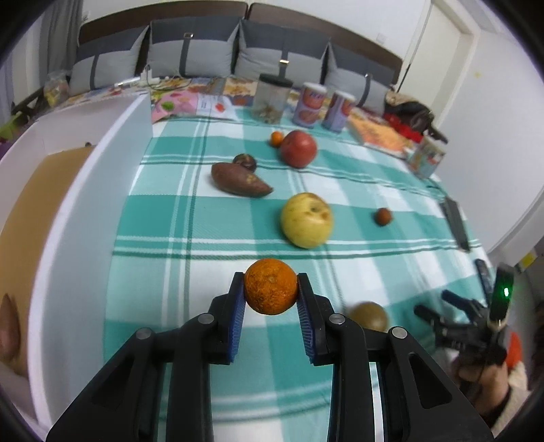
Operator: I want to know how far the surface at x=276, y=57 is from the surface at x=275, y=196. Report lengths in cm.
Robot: About 113.7 centimeters.
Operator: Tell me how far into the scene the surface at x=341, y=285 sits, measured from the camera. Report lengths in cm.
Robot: Around 24.0 centimeters.
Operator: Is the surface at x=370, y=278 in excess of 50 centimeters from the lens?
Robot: no
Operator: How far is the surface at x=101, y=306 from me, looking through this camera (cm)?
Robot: 15.2 centimeters, roughly.
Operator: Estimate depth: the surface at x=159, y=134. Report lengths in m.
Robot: 0.367 meters from the camera.
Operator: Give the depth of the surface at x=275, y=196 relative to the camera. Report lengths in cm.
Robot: Maybe 31.3 centimeters.
